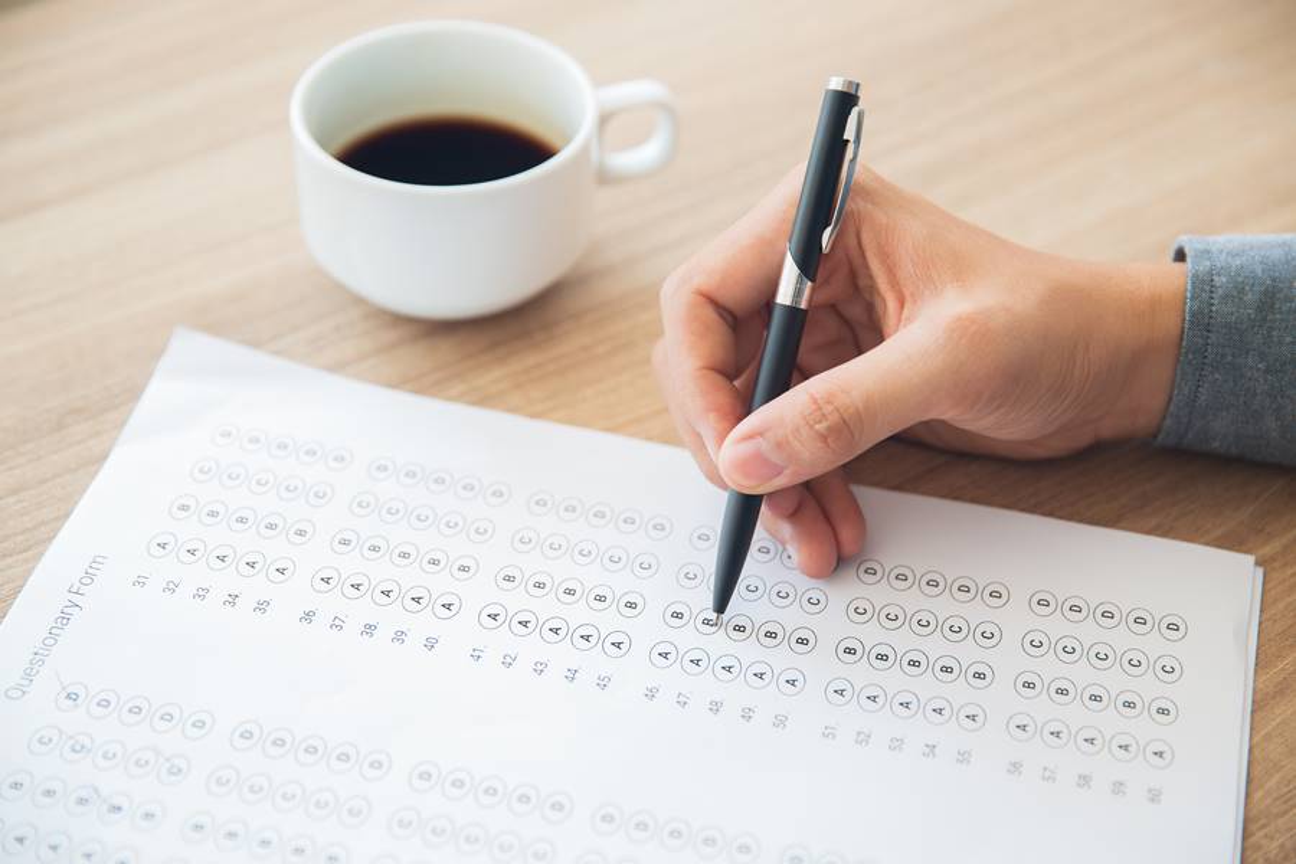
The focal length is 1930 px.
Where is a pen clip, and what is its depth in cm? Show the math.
Location: (846, 174)
Endpoints: (825, 254), (858, 107)
Size in the image = sqrt((858 - 825)^2 + (254 - 107)^2) = 151 px
Actual size: about 3.7 cm
Distance from the camera = focal length * actual size / size in the image = 1930 * 3.7 / 151 = 47.3 cm
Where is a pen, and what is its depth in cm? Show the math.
Location: (794, 298)
Endpoints: (716, 609), (850, 82)
Size in the image = sqrt((850 - 716)^2 + (609 - 82)^2) = 544 px
Actual size: about 13.5 cm
Distance from the camera = focal length * actual size / size in the image = 1930 * 13.5 / 544 = 47.9 cm
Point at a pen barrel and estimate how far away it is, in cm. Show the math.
Location: (821, 182)
Endpoints: (801, 272), (840, 90)
Size in the image = sqrt((840 - 801)^2 + (272 - 90)^2) = 186 px
Actual size: about 4.6 cm
Distance from the camera = focal length * actual size / size in the image = 1930 * 4.6 / 186 = 47.7 cm
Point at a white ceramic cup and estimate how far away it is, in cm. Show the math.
Location: (465, 218)
Endpoints: (298, 192), (673, 128)
Size in the image = sqrt((673 - 298)^2 + (192 - 128)^2) = 380 px
Actual size: about 10.5 cm
Distance from the camera = focal length * actual size / size in the image = 1930 * 10.5 / 380 = 53.3 cm
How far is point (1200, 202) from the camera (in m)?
0.592
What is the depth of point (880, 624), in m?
0.484
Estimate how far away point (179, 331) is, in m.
0.538
